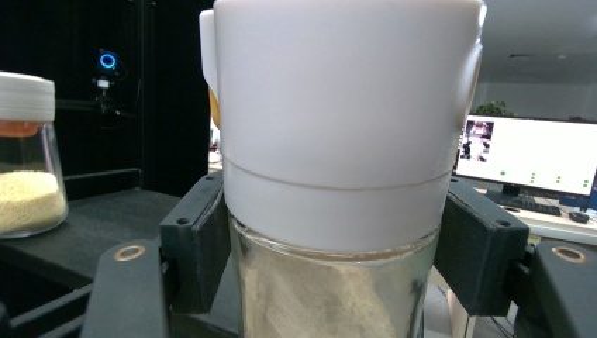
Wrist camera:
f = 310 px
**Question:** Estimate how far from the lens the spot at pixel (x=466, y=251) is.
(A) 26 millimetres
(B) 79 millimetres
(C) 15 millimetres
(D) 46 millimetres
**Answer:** B

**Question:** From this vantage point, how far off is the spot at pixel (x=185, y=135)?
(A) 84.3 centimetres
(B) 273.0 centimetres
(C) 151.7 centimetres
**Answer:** C

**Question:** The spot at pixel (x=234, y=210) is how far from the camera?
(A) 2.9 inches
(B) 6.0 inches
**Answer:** A

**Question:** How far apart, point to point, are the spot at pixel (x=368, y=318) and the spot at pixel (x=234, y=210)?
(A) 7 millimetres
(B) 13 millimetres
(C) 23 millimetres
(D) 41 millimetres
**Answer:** D

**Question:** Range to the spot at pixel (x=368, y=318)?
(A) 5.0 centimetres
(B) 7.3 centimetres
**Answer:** B

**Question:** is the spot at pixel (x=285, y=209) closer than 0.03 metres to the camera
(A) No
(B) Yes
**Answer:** A

